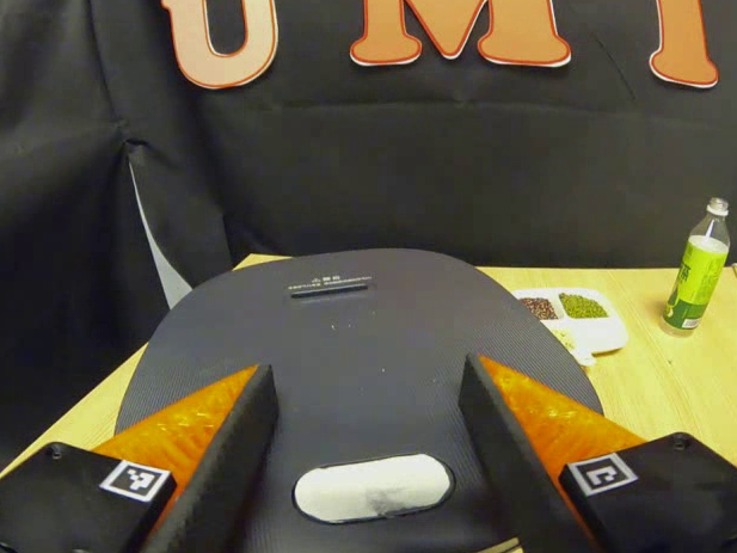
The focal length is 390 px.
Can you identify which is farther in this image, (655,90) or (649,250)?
(649,250)

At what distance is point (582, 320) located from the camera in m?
0.457

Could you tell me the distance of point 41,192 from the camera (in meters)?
0.564

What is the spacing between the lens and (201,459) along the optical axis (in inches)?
3.49

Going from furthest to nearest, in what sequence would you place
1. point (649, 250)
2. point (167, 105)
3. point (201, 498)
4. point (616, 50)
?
point (167, 105)
point (649, 250)
point (616, 50)
point (201, 498)

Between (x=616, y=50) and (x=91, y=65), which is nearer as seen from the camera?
(x=616, y=50)

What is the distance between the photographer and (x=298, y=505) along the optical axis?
0.110 meters

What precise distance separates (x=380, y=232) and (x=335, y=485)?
0.635m

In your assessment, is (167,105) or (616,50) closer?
(616,50)

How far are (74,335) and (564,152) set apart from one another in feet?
3.674

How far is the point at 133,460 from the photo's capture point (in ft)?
0.266

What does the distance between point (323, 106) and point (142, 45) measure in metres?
0.541

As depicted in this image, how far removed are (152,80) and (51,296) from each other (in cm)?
62.5

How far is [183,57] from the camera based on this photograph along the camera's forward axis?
619mm

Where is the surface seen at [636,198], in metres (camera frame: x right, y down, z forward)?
(0.484, -0.140, 0.552)

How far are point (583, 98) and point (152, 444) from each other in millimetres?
687

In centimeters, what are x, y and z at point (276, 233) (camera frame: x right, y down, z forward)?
(-20.5, -10.6, 82.5)

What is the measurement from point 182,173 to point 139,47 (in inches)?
15.65

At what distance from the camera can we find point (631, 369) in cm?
36.9

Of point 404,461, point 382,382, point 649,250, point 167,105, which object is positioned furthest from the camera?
point 167,105

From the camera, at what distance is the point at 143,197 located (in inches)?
34.30

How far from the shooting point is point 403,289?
0.232 meters

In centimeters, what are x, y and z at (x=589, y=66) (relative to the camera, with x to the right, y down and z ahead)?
(36.5, -36.9, 45.0)
